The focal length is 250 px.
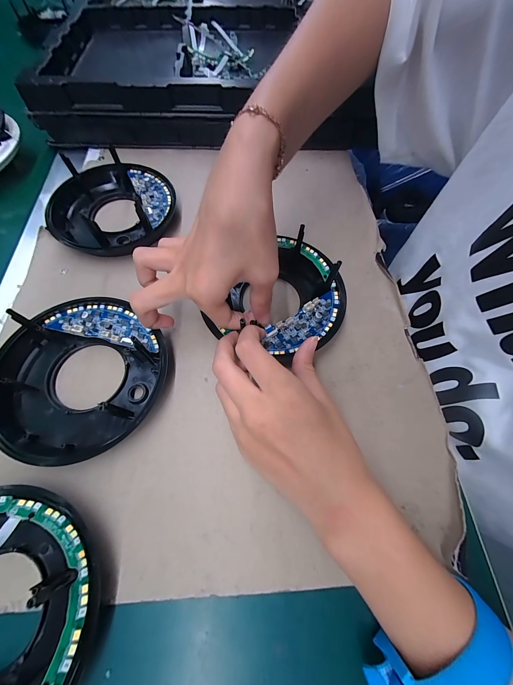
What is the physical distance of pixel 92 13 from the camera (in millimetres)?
375

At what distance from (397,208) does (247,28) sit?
0.674 m

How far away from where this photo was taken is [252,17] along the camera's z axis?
1.280 feet

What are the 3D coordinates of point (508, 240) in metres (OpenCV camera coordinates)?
(0.167, -0.068, 0.167)

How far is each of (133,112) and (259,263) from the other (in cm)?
30.6

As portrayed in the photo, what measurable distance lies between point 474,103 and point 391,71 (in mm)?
64

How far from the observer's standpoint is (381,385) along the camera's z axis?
8.35 inches

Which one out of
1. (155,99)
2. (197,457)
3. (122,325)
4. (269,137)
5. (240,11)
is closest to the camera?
(269,137)

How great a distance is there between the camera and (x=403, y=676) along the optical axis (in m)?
0.118

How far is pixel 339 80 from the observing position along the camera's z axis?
181 millimetres

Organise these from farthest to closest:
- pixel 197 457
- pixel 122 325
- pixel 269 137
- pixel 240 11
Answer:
pixel 240 11 > pixel 122 325 > pixel 197 457 > pixel 269 137

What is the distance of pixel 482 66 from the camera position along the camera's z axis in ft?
0.546

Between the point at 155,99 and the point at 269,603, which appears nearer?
the point at 269,603

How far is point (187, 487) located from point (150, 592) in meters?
0.058

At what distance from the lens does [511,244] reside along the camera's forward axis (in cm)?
16.4

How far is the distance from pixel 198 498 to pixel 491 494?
0.234m

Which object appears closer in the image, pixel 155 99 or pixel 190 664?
pixel 190 664

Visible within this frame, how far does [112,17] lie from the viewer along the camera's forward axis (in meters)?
0.380

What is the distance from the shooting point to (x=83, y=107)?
294 mm

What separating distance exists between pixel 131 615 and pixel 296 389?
165 mm

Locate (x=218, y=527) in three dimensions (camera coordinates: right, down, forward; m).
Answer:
(-0.026, 0.123, 0.167)

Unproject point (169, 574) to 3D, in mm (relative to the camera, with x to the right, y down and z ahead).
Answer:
(-54, 145, 157)

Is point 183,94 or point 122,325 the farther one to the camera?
point 183,94
